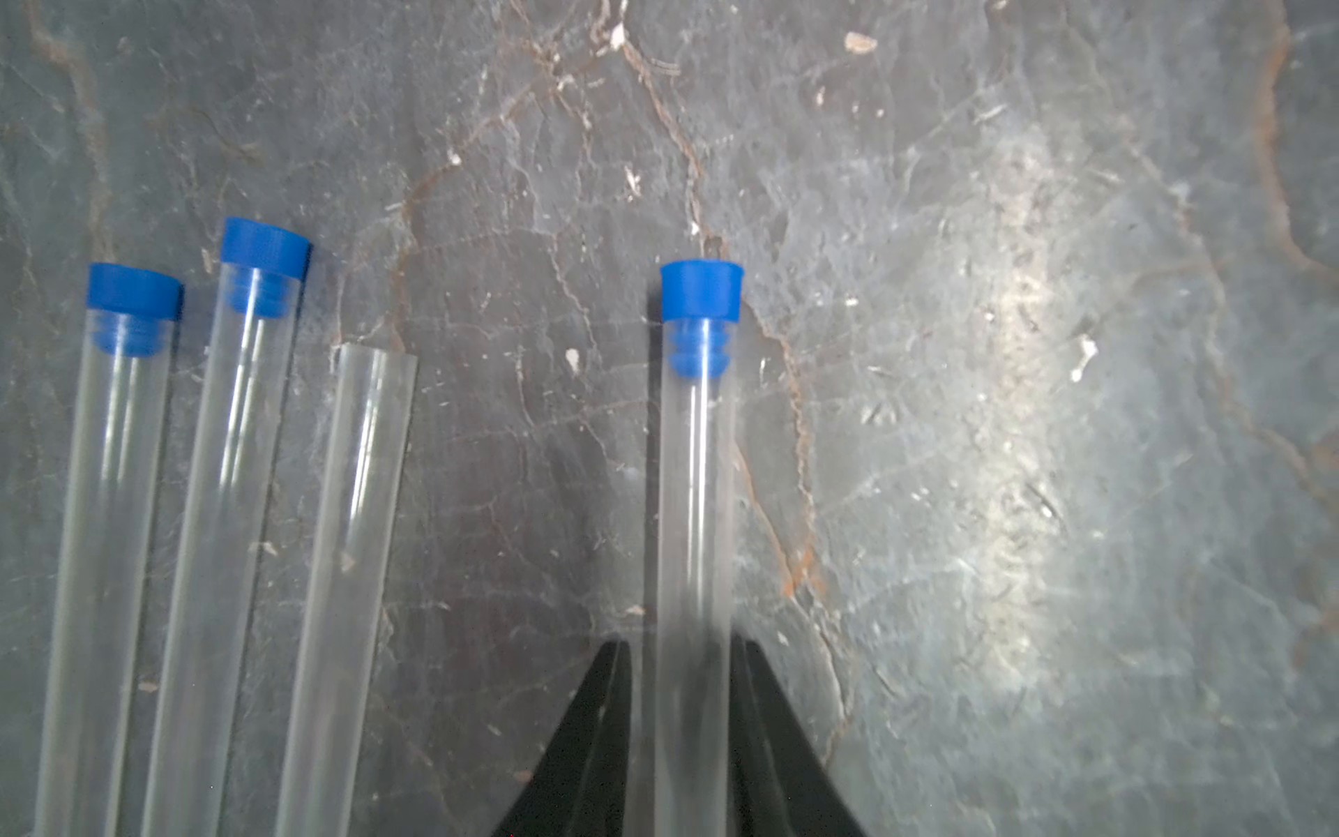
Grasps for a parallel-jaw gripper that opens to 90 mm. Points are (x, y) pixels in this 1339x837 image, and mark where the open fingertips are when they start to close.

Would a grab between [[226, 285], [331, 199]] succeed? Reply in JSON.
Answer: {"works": false, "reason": "slips"}

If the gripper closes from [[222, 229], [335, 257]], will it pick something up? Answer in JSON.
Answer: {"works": true}

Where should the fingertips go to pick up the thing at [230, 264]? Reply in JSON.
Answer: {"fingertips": [[211, 193], [347, 336]]}

